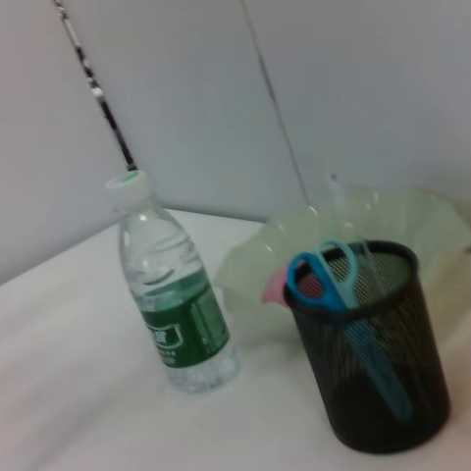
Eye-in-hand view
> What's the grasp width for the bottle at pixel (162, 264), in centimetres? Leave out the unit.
5.7
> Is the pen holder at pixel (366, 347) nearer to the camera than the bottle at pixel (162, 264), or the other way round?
pen holder
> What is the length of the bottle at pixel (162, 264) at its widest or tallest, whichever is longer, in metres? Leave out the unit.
0.182
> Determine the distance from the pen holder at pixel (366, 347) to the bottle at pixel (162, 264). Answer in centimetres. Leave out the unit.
17.1
